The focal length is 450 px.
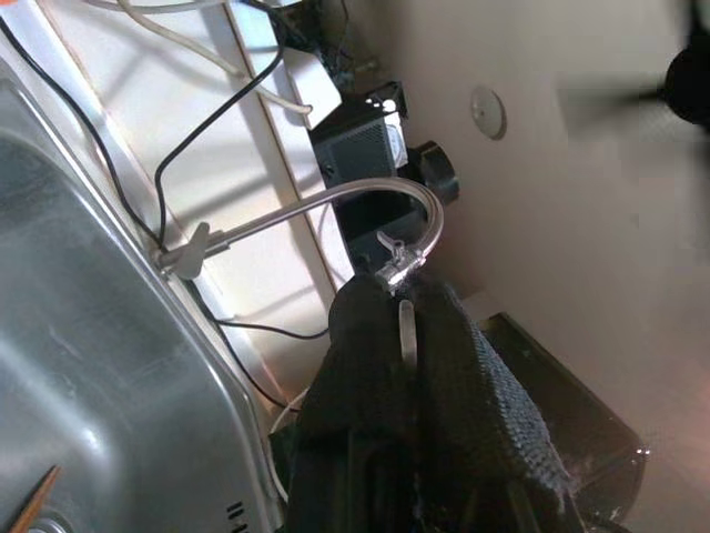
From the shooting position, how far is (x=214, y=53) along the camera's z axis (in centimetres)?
48.9

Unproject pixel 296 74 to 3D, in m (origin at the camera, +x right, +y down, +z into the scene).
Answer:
(-0.069, -0.220, 0.506)

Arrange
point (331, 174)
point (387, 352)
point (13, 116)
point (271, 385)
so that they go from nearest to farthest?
1. point (387, 352)
2. point (13, 116)
3. point (331, 174)
4. point (271, 385)

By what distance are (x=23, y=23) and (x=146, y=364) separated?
380 mm

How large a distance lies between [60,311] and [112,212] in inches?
5.09

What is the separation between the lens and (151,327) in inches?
21.38

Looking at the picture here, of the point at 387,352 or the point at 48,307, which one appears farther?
the point at 48,307

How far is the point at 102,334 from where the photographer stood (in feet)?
1.710

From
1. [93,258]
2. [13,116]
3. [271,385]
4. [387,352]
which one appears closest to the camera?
[387,352]

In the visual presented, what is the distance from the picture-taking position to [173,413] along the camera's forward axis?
58.5cm

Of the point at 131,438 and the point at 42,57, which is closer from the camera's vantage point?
the point at 42,57

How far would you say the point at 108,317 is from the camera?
511 mm

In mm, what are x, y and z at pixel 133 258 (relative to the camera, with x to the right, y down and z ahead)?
(-243, -12, 487)

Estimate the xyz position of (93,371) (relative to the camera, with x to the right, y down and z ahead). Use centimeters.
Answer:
(-31.9, 12.4, 54.2)

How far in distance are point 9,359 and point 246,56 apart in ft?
1.350

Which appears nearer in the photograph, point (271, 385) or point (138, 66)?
point (138, 66)

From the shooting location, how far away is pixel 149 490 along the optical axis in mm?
547

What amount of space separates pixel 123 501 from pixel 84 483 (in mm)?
49

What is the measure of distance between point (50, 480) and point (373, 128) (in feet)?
1.891

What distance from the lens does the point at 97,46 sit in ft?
1.484

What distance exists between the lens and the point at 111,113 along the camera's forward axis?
1.610 ft

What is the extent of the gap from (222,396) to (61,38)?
447 mm

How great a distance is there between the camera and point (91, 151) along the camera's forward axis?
0.469 metres
